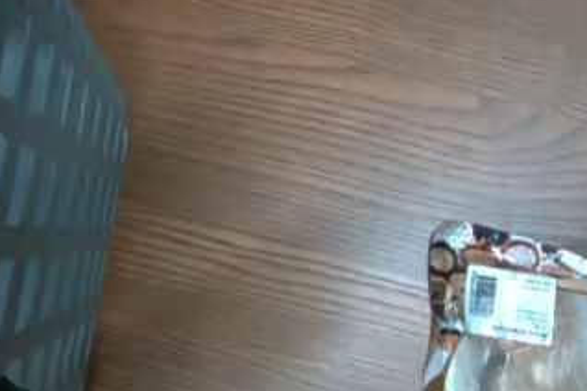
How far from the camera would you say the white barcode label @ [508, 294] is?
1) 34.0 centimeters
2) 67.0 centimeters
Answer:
1
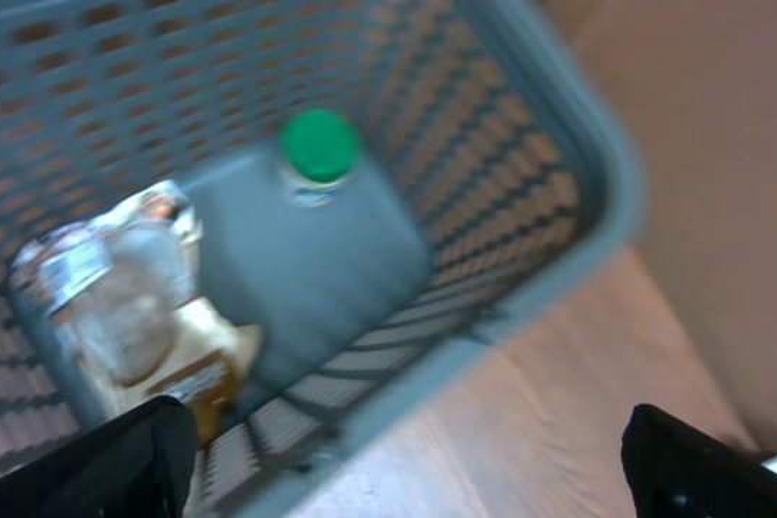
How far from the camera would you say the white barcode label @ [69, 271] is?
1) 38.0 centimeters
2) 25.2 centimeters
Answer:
1
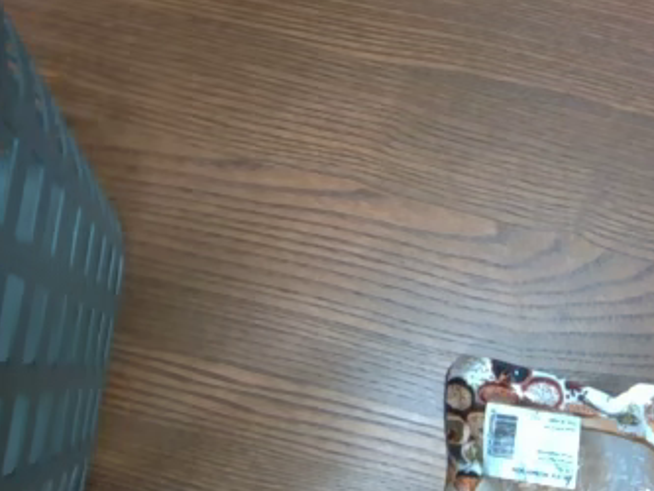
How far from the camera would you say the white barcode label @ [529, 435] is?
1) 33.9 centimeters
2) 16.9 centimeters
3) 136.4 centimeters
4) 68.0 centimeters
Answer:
1
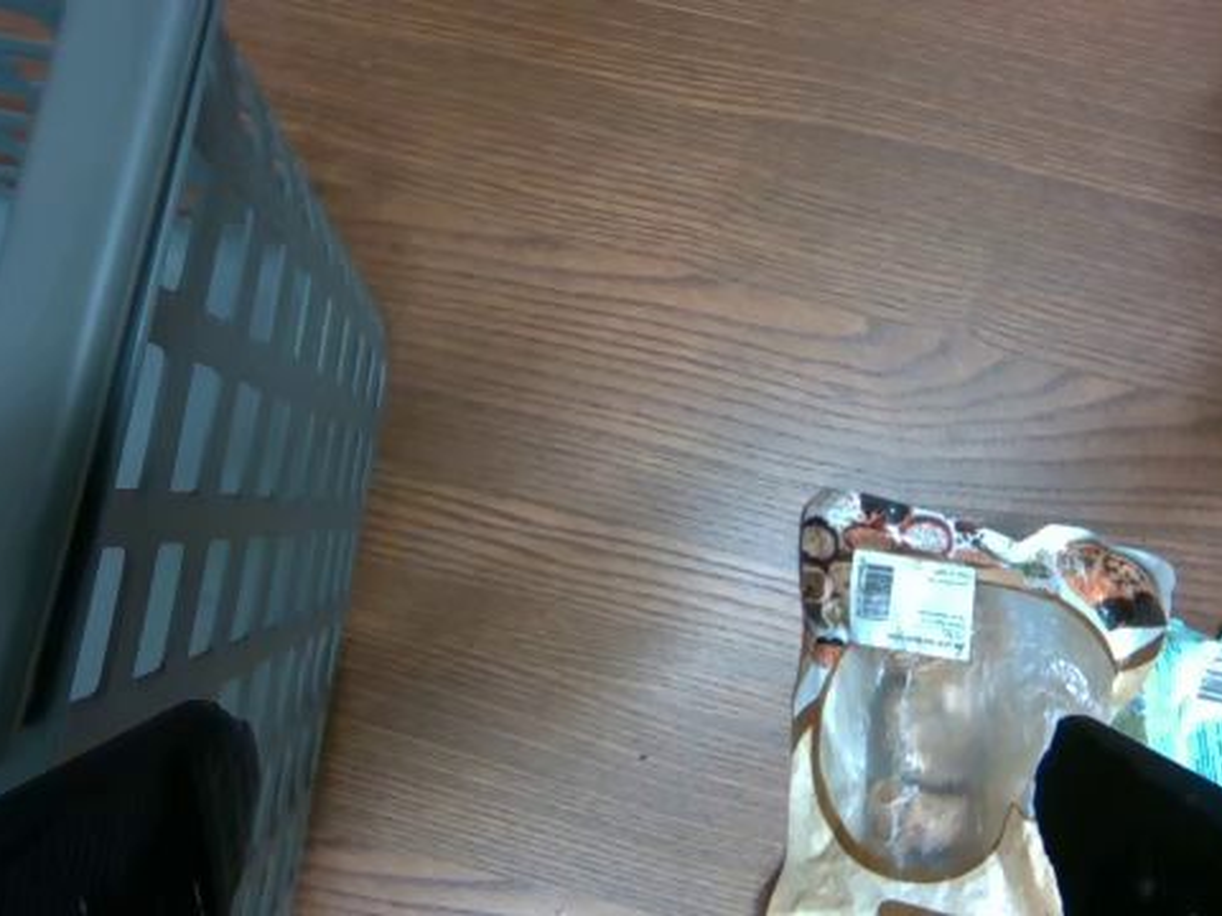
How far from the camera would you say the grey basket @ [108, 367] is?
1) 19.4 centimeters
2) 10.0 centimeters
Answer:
2
